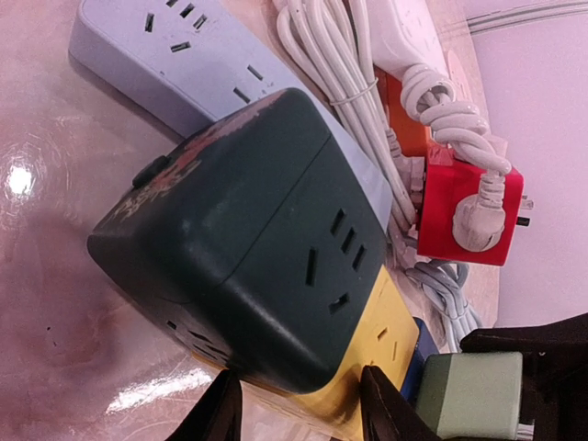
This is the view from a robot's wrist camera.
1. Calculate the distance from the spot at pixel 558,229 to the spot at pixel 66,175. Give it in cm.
78.2 cm
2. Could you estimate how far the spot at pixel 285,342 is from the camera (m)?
0.058 m
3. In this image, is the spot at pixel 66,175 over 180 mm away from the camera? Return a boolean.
false
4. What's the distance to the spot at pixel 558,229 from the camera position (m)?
0.537 m
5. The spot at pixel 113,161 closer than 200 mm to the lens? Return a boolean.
true
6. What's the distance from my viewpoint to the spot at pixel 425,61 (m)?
0.170 m
